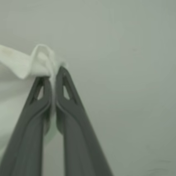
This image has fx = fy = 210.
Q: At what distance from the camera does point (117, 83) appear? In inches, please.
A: about 14.0 in
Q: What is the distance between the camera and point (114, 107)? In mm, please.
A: about 375 mm
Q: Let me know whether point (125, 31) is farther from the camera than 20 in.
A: no
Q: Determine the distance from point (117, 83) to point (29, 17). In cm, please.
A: about 18.2 cm
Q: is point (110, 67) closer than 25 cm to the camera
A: no
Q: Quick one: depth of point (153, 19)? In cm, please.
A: about 32.5 cm
